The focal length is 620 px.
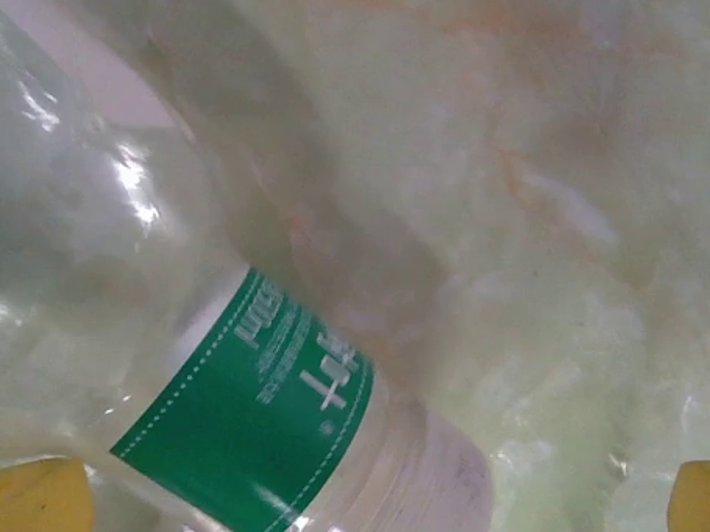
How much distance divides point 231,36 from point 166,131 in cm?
2.4

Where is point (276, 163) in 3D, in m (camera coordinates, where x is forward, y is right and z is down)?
(0.132, -0.017, -0.022)

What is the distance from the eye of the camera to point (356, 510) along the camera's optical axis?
0.092 metres

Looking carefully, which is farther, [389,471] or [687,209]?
[687,209]

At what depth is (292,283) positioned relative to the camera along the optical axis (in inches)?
5.33

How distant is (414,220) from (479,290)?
2.3cm

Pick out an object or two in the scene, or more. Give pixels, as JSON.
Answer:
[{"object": "clear green-label bottle", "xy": [262, 428]}]

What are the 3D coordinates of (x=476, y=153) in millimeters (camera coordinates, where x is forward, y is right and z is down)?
(138, 28, -25)

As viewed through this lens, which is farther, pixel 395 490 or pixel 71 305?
pixel 71 305

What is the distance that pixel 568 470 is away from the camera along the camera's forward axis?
15.1 cm

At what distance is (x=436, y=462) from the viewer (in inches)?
3.98

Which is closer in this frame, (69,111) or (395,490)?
(395,490)

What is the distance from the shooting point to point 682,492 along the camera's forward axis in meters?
0.089

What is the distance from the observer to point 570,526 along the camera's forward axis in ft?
0.503

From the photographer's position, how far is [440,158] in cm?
13.7

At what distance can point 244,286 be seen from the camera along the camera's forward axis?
9.5 cm

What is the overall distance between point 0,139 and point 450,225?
0.094 m

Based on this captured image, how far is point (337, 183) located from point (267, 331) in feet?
0.169
